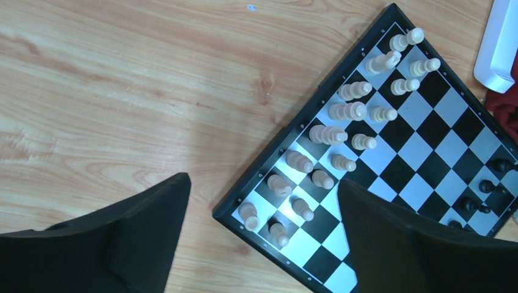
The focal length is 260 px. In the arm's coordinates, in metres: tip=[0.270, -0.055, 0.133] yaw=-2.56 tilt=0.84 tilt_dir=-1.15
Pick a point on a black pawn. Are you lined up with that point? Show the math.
Black pawn: pixel (486, 186)
Where the gripper would land if lowered vertically: (242, 160)
Offset right in the picture ≈ 0.275 m
Offset up in the picture ≈ -0.026 m
Picture right, in the arm's axes = (cos(yaw), sin(yaw)) = (cos(-2.56), sin(-2.56)) = (-0.836, -0.549)
Picture up, in the arm's axes = (-sin(yaw), cos(yaw)) = (0.549, -0.836)
Move = offset right × picture right + offset up × picture up = 0.275 × (-0.836, -0.549) + (-0.026) × (0.549, -0.836) = (-0.244, -0.129) m
New position = tip + move = (0.270, -0.055) + (-0.244, -0.129) = (0.026, -0.184) m
Length of the move = √((-0.244)² + (-0.129)²) = 0.276 m
Lined up (within 0.02 m)? 0.276 ≥ 0.02, so no
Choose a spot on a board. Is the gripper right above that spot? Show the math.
Board: pixel (443, 141)
Where the gripper would land if lowered vertically: (242, 160)
Offset right in the picture ≈ 0.219 m
Offset up in the picture ≈ 0.024 m
Picture right, in the arm's axes = (cos(yaw), sin(yaw)) = (cos(-2.56), sin(-2.56)) = (-0.836, -0.549)
Picture up, in the arm's axes = (-sin(yaw), cos(yaw)) = (0.549, -0.836)
Move = offset right × picture right + offset up × picture up = 0.219 × (-0.836, -0.549) + 0.024 × (0.549, -0.836) = (-0.170, -0.140) m
New position = tip + move = (0.270, -0.055) + (-0.170, -0.140) = (0.100, -0.195) m
Length of the move = √((-0.170)² + (-0.140)²) = 0.220 m
Lined up (within 0.02 m)? 0.220 ≥ 0.02, so no
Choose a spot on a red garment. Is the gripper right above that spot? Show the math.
Red garment: pixel (501, 104)
Where the gripper would land if lowered vertically: (242, 160)
Offset right in the picture ≈ 0.286 m
Offset up in the picture ≈ 0.067 m
Picture right, in the arm's axes = (cos(yaw), sin(yaw)) = (cos(-2.56), sin(-2.56)) = (-0.836, -0.549)
Picture up, in the arm's axes = (-sin(yaw), cos(yaw)) = (0.549, -0.836)
Move = offset right × picture right + offset up × picture up = 0.286 × (-0.836, -0.549) + 0.067 × (0.549, -0.836) = (-0.202, -0.213) m
New position = tip + move = (0.270, -0.055) + (-0.202, -0.213) = (0.068, -0.268) m
Length of the move = √((-0.202)² + (-0.213)²) = 0.294 m
Lined up (within 0.02 m)? 0.294 ≥ 0.02, so no
